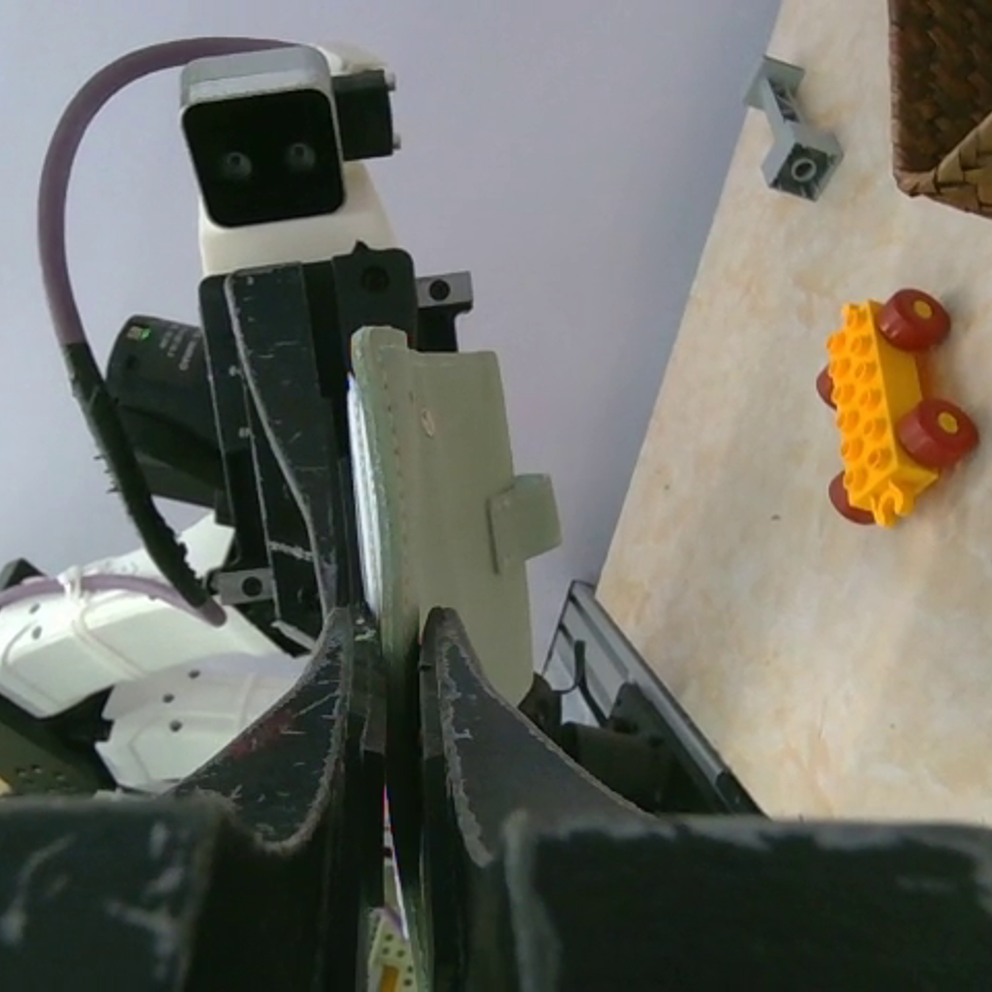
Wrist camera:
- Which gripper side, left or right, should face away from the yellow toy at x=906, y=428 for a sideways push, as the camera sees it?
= left
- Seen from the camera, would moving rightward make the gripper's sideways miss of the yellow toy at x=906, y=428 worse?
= no
